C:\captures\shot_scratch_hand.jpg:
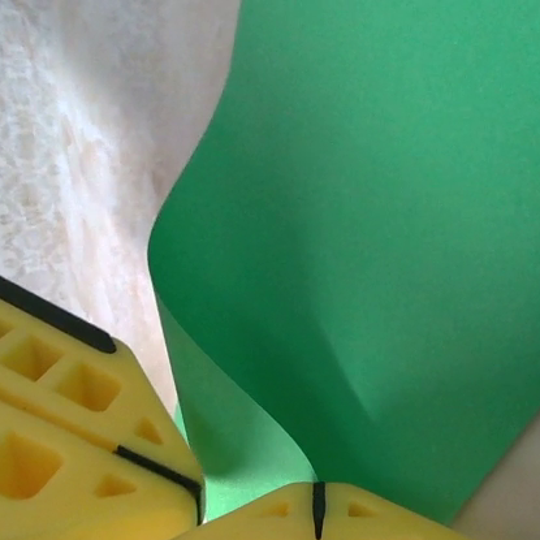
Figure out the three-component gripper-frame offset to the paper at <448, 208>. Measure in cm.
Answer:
right by 1.9 cm, up by 5.4 cm, forward by 0.7 cm
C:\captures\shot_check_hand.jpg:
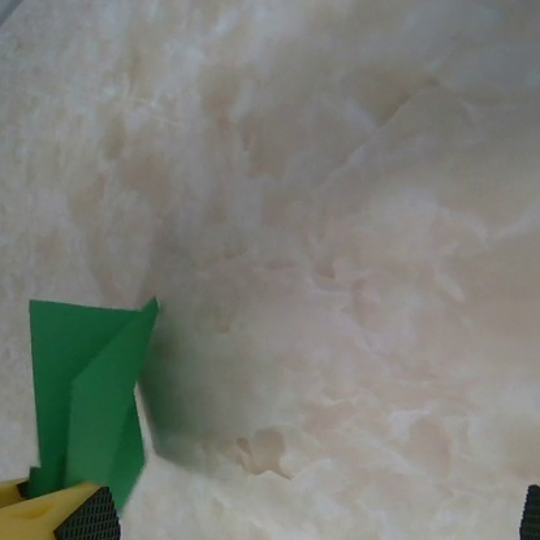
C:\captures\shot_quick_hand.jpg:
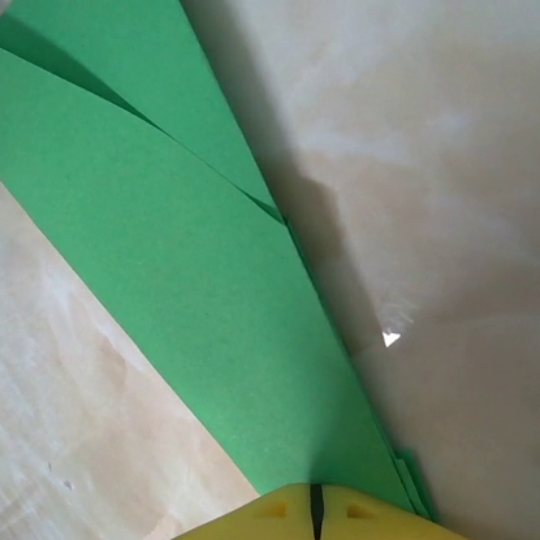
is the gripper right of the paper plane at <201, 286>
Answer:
yes
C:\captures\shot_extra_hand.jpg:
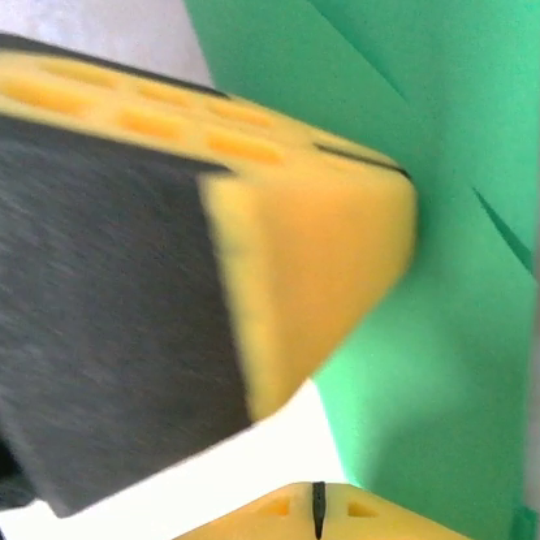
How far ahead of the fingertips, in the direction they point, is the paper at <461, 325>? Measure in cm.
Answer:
about 0.9 cm
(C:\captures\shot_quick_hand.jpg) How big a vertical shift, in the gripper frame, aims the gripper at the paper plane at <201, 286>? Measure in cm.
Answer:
up by 3.9 cm
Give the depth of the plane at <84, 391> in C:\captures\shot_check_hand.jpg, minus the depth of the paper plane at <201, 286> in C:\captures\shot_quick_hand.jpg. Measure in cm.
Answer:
17.2 cm
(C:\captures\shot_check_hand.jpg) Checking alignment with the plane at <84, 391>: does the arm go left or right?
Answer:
left
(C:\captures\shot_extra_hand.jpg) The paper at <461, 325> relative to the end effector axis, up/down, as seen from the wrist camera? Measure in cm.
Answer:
up by 3.3 cm
